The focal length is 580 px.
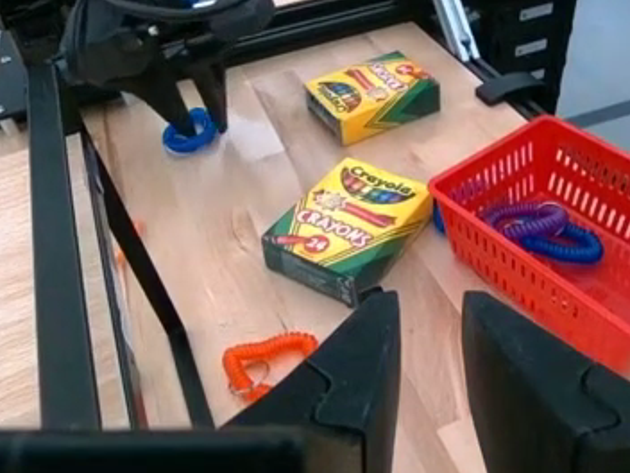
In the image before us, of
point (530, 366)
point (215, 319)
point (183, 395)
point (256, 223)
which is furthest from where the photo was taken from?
point (256, 223)

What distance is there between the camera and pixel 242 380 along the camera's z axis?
32.5cm

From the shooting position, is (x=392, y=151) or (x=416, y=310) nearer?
(x=416, y=310)

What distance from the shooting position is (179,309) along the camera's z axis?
0.379 m

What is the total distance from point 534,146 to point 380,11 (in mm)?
305

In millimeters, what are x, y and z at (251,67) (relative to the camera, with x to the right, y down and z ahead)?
(-63, -171, 591)

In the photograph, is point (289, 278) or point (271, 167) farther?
point (271, 167)

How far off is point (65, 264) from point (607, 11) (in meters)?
2.750

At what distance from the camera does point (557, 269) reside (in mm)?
349

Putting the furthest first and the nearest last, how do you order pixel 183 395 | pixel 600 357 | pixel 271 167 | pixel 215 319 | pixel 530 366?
pixel 271 167 → pixel 215 319 → pixel 183 395 → pixel 600 357 → pixel 530 366

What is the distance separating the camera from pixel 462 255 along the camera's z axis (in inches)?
14.09

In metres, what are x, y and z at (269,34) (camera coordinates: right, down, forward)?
(-0.045, -0.207, 0.596)

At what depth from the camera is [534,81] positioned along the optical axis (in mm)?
494

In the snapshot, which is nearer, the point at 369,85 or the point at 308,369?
the point at 308,369

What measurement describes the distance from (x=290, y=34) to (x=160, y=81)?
18.1cm

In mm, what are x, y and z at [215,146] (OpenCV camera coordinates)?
(-82, -77, 501)

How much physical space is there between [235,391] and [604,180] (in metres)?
0.259

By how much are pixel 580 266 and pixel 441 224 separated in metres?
0.093

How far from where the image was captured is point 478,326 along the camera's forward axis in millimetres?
88

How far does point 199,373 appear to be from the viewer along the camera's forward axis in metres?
0.341

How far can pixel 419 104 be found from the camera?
47.9cm

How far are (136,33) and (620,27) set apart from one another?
2419 mm

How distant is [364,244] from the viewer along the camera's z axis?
35.6cm
